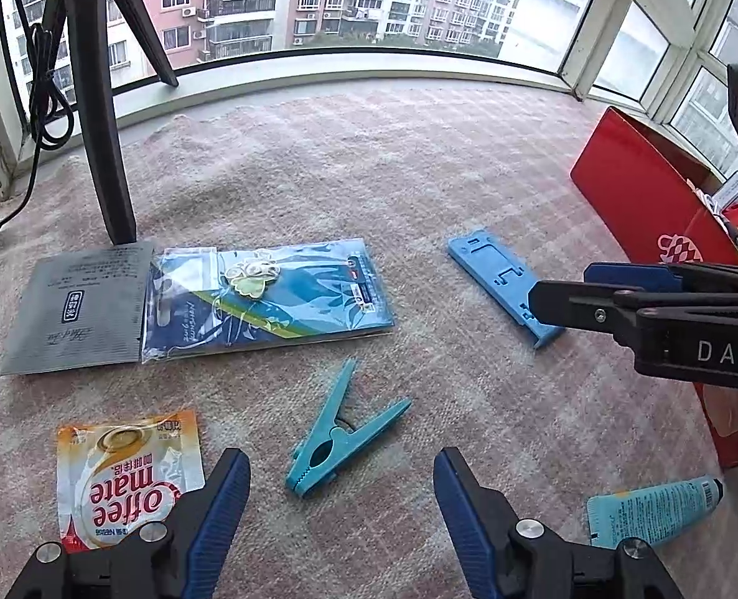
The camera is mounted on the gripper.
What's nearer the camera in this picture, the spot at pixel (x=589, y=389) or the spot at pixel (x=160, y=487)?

the spot at pixel (x=160, y=487)

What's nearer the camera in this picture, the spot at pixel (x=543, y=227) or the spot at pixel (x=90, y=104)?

the spot at pixel (x=90, y=104)

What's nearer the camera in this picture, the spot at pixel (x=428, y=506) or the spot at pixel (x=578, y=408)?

the spot at pixel (x=428, y=506)

